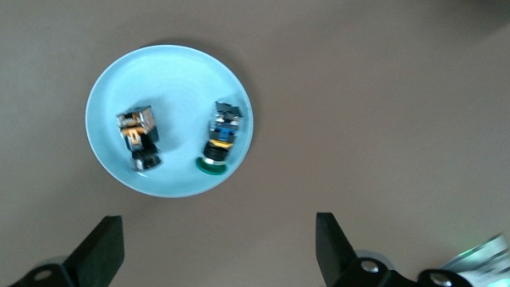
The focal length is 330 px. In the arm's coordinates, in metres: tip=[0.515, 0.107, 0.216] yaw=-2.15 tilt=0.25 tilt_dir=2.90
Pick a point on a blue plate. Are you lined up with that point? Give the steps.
Blue plate: at (178, 80)
Going straight down, the gripper lands at: (215, 90)
Gap right in the image ≈ -0.042 m
Gap up in the image ≈ 0.013 m
Image right, in the arm's axes = (cos(yaw), sin(yaw)) = (cos(-2.15), sin(-2.15)) = (-0.547, -0.837)
Image up, in the arm's axes = (-sin(yaw), cos(yaw)) = (0.837, -0.547)
Move = gap right × image right + gap up × image up = -0.042 × (-0.547, -0.837) + 0.013 × (0.837, -0.547) = (0.034, 0.028) m
Goal = tip + move = (0.515, 0.107) + (0.034, 0.028) = (0.549, 0.135) m
Length of the move = √(0.034² + 0.028²) = 0.044 m
Lined up (within 0.02 m)? 0.044 ≥ 0.02, so no
